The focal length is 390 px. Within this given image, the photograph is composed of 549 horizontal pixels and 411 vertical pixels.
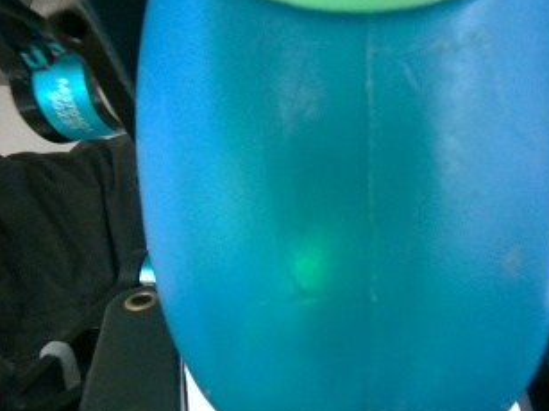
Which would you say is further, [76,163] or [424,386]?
[76,163]

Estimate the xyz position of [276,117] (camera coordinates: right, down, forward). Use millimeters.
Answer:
(0, -11, 46)

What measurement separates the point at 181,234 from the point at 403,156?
0.103 ft

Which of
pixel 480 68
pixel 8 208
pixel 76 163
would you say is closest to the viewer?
pixel 480 68

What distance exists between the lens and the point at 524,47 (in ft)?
0.149

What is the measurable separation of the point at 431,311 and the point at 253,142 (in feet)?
0.104

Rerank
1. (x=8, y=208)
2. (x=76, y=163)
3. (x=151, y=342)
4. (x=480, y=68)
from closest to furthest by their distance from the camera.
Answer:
(x=480, y=68)
(x=151, y=342)
(x=8, y=208)
(x=76, y=163)

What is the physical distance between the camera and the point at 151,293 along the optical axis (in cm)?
7.8

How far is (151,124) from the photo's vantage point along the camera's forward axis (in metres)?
0.055

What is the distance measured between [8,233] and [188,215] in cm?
36.6

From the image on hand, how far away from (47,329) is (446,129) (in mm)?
357

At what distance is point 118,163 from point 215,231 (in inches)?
15.50

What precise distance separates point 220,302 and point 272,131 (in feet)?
0.081

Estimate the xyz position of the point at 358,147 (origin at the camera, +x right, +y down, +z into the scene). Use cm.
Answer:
(1.0, -0.7, 4.6)

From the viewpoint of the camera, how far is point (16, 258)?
338mm

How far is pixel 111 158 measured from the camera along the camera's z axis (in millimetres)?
416

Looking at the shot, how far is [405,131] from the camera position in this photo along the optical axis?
0.150 feet

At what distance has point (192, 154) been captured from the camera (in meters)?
0.051

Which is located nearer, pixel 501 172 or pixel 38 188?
pixel 501 172

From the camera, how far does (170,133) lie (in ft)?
0.171

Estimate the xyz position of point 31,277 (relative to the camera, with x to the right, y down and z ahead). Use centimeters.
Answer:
(-20.5, 6.1, 33.4)

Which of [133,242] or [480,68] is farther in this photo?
[133,242]

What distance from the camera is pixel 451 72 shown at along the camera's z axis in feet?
0.146
